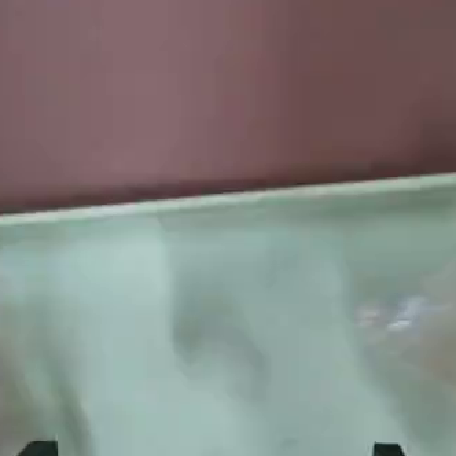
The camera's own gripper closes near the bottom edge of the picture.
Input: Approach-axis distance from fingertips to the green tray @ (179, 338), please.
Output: approximately 4.4 cm
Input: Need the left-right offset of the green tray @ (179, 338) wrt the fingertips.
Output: 1.7 cm to the left
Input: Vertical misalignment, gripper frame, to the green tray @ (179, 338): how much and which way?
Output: 2.3 cm up
